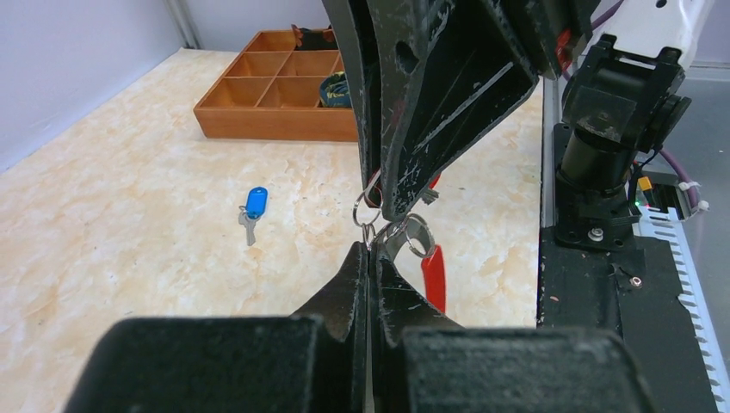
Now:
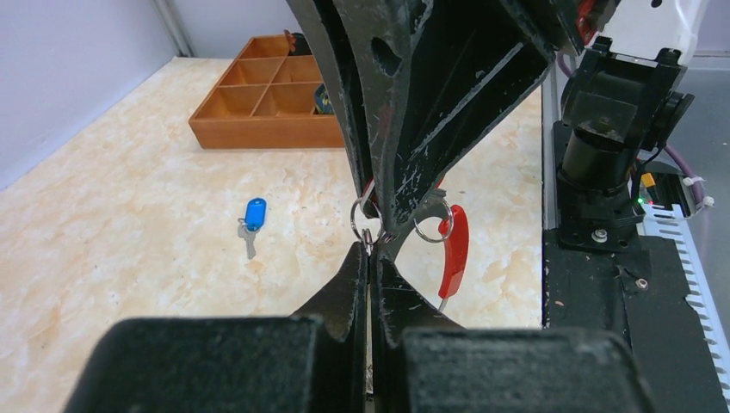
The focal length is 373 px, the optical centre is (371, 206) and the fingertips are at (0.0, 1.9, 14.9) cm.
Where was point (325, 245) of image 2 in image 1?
[325, 235]
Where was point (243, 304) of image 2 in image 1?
[241, 289]
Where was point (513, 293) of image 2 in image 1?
[509, 288]
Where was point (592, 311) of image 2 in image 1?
[586, 307]
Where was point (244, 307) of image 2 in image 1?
[243, 292]
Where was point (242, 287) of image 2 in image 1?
[241, 273]
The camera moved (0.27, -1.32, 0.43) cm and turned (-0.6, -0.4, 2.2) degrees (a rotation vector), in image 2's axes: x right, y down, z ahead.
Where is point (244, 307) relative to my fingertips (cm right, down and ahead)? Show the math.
Match in image 1: (243, 292)
Lens distortion: small
Without the rotation = (243, 292) rotated by (0.6, 0.4, -2.2) degrees = (250, 292)
Parallax in y = 292 - 307 = -15 px
Pixels from centre = 292 - 206 = 86 px
Depth = (focal length × move down - pixels from centre × move ahead) / parallax = (373 × (-1.32) - 86 × 0.43) / (-15) = (-492.36 - 36.98) / (-15) = -529.34 / (-15) = 35.3 cm
Right of the camera = (x - centre x) × depth / focal length = (244 - 371) × 35.3 / 373 = -12.0 cm
Down from the camera = (y - centre y) × depth / focal length = (307 - 206) × 35.3 / 373 = 9.6 cm
Offset = (right, down, depth) - fingertips = (-12.0, 9.6, 35.3) - (0.0, 1.9, 14.9) = (-12.0, 7.7, 20.4) cm
Would the fingertips close on that exact spot? no
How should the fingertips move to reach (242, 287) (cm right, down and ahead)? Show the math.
Match in image 1: (241, 273)
Lens distortion: small, but the shift is too small to rely on once the turn is undone
Estimated depth ≈ 37.0 cm
Right of the camera = (x - centre x) × depth / focal length = (242 - 371) × 37.0 / 373 = -12.8 cm
Down from the camera = (y - centre y) × depth / focal length = (287 - 206) × 37.0 / 373 = 8.0 cm
Offset = (right, down, depth) - fingertips = (-12.8, 8.0, 37.0) - (0.0, 1.9, 14.9) = (-12.8, 6.1, 22.1) cm
Would the fingertips close on that exact spot? no
